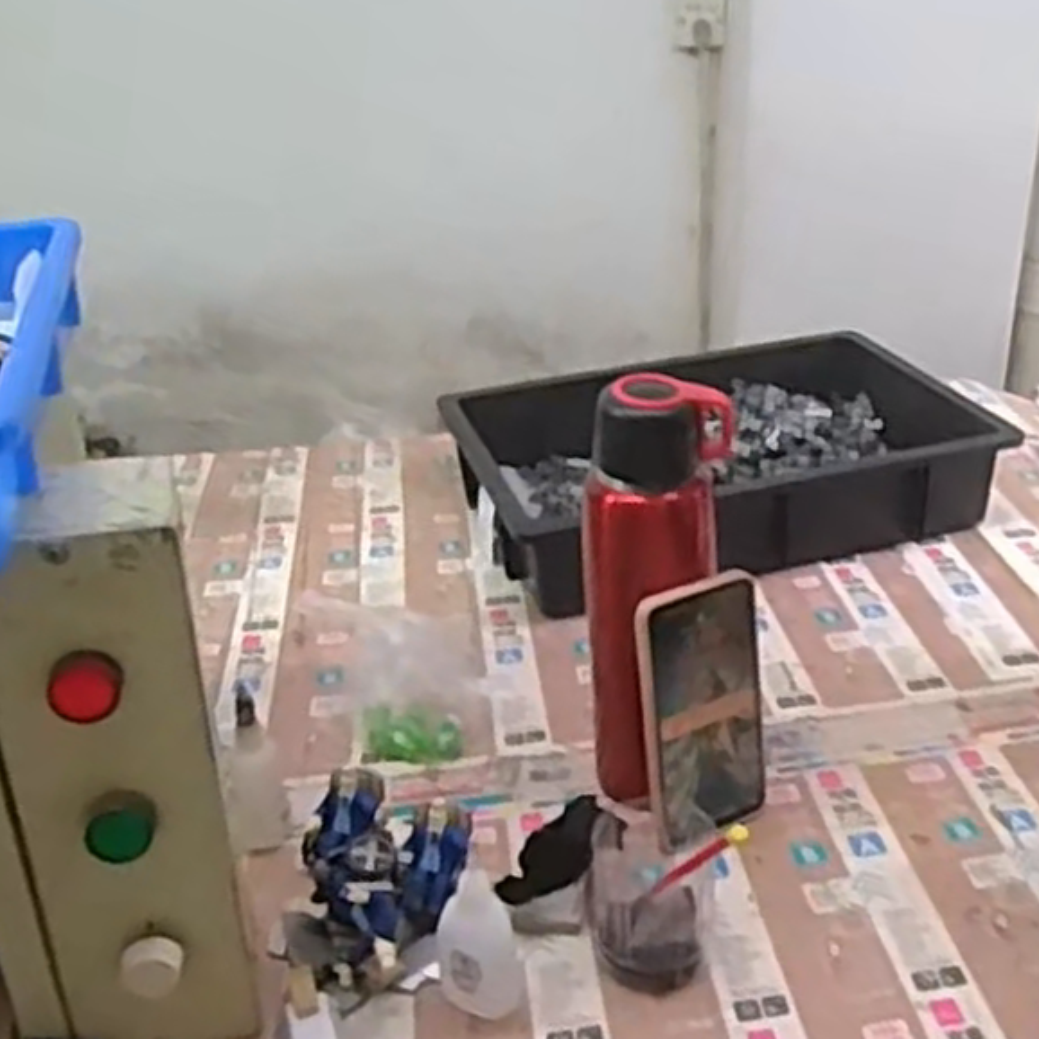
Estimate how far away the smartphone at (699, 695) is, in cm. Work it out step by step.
Opposite edges: (693, 583), (708, 837)
True size parallel to the image plane ≈ 14.9 cm
Apparent size = sqrt((708 - 693)^2 + (837 - 583)^2) = 254 px
Focal length ≈ 1240 px
Distance from the camera = focal length * true size / apparent size = 1240 * 14.9 / 254 = 72.7 cm
